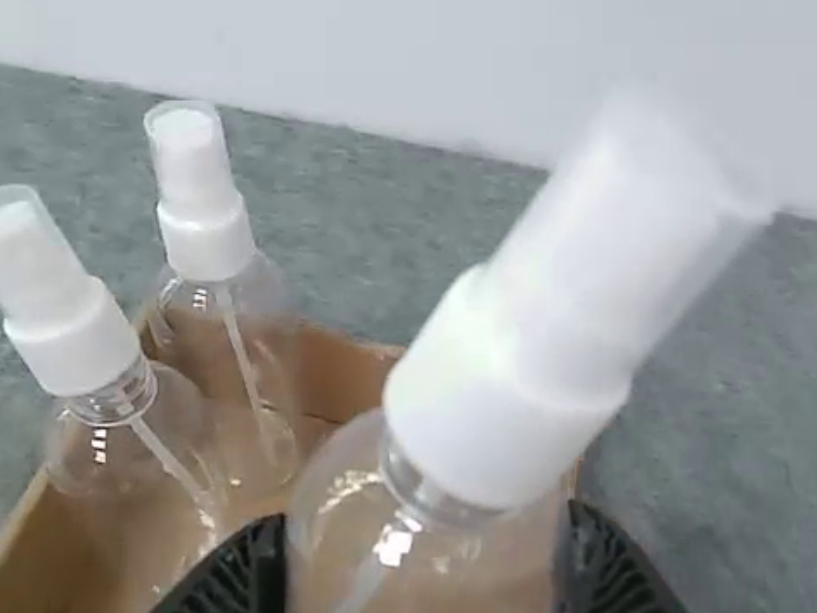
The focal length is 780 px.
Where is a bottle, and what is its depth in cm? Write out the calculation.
Pixel: (222, 317)
Edges: (150, 324), (279, 272)
Size in the image = sqrt((279 - 150)**2 + (324 - 272)**2) = 139 px
True size ~ 4.4 cm
Depth = focal length * true size / size in the image = 780 * 4.4 / 139 = 24.7 cm
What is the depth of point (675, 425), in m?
0.329
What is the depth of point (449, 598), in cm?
11.2
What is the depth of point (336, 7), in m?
0.378
